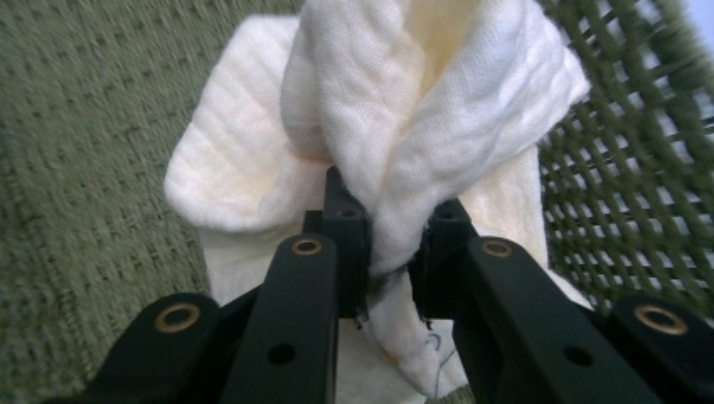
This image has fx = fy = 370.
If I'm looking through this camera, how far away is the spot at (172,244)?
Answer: 19.4 cm
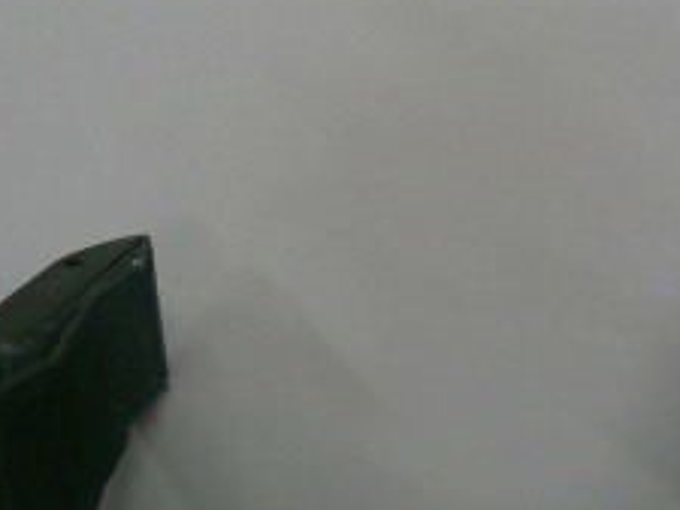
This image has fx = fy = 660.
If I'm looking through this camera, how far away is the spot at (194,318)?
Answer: 12.0 cm
